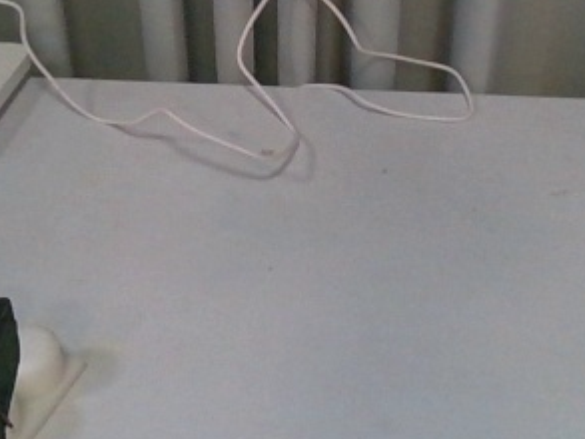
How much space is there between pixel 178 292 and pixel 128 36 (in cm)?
30.8

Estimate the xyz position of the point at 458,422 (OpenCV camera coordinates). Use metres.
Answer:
(0.069, 0.084, 0.346)

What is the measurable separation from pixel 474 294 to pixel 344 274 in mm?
66

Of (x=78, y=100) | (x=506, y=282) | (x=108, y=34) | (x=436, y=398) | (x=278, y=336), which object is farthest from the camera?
(x=108, y=34)

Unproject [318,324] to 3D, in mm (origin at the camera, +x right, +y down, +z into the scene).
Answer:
(12, 50, 391)

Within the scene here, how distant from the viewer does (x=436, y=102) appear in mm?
573

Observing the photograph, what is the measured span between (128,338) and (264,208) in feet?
0.399

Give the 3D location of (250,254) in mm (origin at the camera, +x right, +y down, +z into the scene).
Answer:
(-23, 18, 432)

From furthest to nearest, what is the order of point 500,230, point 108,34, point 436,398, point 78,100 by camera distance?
point 108,34
point 78,100
point 500,230
point 436,398

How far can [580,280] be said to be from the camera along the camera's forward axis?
41.8 cm

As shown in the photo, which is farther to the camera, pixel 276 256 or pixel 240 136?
pixel 240 136

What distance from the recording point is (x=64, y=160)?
1.657 ft

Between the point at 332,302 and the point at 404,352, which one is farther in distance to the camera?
the point at 332,302

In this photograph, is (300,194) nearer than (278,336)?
No

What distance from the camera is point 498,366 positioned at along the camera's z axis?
370 mm

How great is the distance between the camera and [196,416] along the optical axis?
1.135 ft

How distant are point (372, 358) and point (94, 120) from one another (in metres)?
0.278

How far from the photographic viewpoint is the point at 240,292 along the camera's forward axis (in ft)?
1.340

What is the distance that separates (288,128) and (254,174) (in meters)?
0.061

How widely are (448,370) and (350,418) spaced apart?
53 mm

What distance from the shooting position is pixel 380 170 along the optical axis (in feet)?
1.641

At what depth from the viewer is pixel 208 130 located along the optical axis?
1.761 feet

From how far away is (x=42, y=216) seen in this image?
1.502ft
